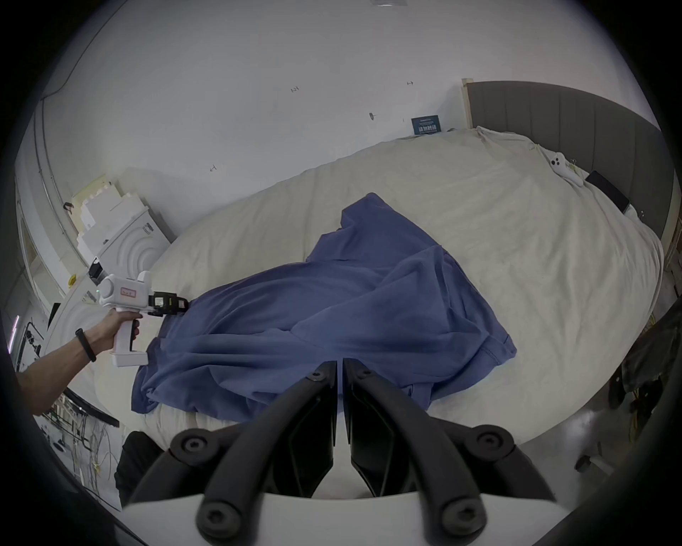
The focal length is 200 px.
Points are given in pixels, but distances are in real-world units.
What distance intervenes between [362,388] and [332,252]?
27.2cm

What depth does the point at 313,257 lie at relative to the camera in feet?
1.129

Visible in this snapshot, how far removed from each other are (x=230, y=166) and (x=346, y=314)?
4.032 ft

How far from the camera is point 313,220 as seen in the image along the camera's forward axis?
1.547 ft

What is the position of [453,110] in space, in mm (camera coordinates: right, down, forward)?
(662, -967, 815)

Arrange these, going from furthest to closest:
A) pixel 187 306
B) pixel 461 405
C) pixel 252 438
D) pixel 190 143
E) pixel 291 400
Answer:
pixel 190 143
pixel 187 306
pixel 461 405
pixel 291 400
pixel 252 438

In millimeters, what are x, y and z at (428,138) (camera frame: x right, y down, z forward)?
(422, -654, 781)

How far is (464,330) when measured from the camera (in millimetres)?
178

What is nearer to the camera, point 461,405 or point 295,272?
point 461,405

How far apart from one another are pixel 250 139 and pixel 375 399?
1.271 metres

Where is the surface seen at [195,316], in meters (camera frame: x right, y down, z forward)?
(-0.303, 0.089, 0.344)

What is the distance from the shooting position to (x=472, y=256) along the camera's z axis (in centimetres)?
25.5

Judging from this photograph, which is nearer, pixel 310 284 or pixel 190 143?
pixel 310 284

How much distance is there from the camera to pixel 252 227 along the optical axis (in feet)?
1.899

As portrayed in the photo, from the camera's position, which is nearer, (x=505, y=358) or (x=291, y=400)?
(x=291, y=400)

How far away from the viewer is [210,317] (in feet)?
1.073

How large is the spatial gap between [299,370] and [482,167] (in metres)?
0.633

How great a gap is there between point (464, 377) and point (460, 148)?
0.756 m

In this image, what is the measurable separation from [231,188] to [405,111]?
1.130 m

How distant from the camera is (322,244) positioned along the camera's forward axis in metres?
0.354

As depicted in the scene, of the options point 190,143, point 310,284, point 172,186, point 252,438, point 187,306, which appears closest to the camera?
point 252,438

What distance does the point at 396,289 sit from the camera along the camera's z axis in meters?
0.221

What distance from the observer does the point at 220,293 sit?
36.1 centimetres
